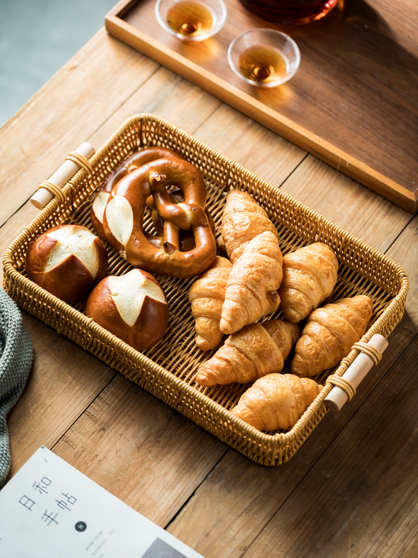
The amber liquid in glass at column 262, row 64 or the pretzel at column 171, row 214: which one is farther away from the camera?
amber liquid in glass
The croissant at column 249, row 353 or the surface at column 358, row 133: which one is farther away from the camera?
surface at column 358, row 133
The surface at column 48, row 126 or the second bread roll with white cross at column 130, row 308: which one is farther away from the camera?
surface at column 48, row 126
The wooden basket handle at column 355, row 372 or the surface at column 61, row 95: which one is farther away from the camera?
surface at column 61, row 95
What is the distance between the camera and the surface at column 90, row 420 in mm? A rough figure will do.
928
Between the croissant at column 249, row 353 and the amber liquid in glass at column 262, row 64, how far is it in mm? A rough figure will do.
392
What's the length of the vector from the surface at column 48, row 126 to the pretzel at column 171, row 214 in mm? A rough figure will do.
237
